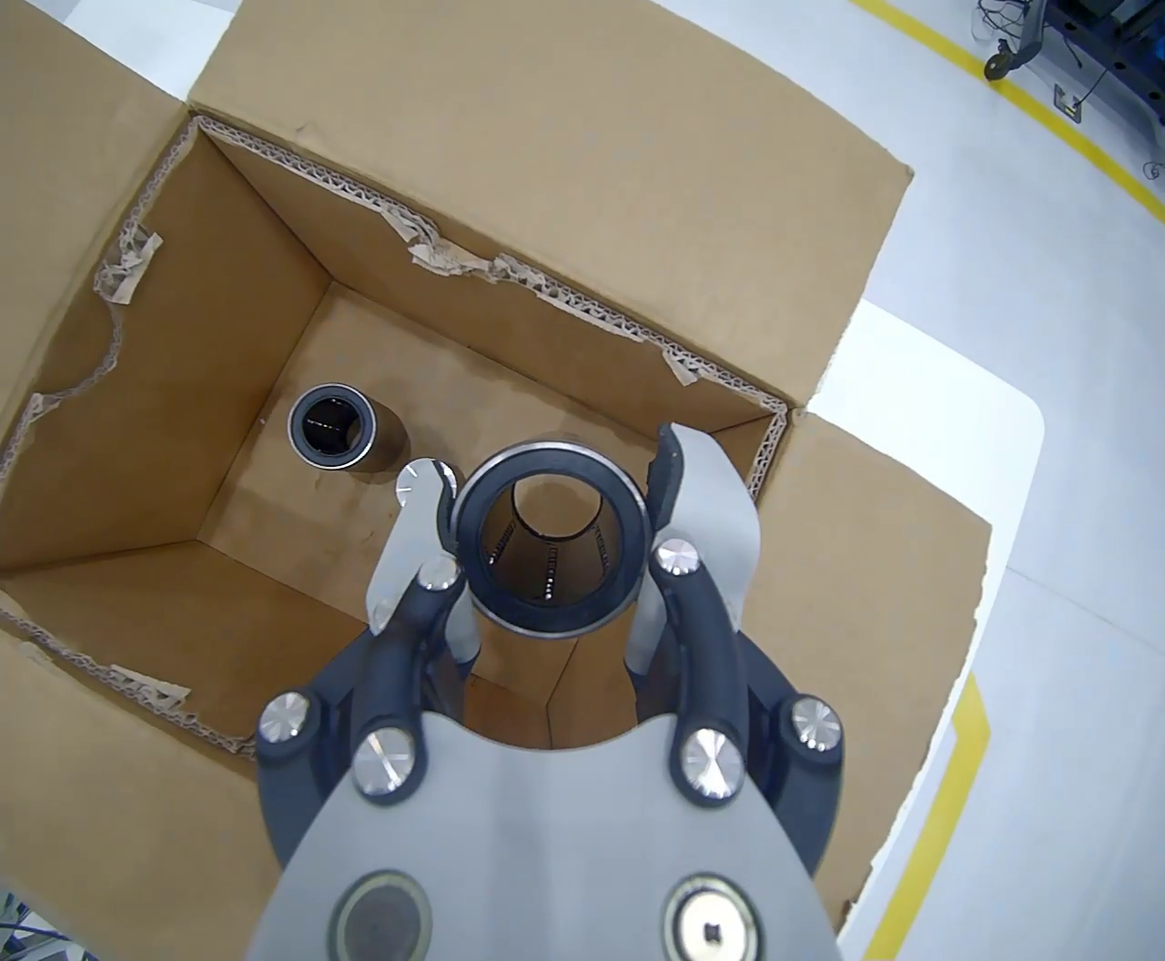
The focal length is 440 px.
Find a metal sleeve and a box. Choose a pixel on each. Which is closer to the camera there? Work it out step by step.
Metal sleeve: pixel (555, 612), depth ≈ 10.8 cm
Box: pixel (565, 117), depth ≈ 17.5 cm
Depths: 10.8 < 17.5
Closer: metal sleeve
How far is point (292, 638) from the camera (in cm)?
25.0
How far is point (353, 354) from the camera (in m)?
0.321
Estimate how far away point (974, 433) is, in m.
0.370
